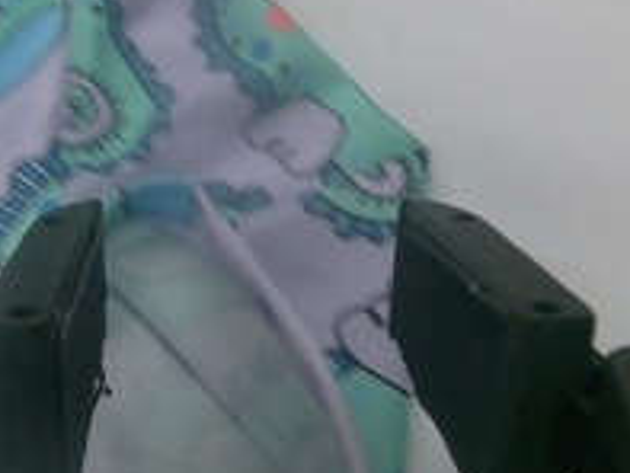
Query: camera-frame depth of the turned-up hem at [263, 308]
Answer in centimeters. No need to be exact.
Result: 15 centimeters from the camera.
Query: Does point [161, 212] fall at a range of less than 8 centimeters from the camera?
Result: nope
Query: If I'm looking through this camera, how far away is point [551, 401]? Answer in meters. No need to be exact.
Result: Maybe 0.08 meters.
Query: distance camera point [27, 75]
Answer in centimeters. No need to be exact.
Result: Around 16 centimeters.
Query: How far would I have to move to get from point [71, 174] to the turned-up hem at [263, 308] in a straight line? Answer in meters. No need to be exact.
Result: roughly 0.05 meters
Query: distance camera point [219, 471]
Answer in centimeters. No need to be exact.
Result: It's 13 centimeters away.
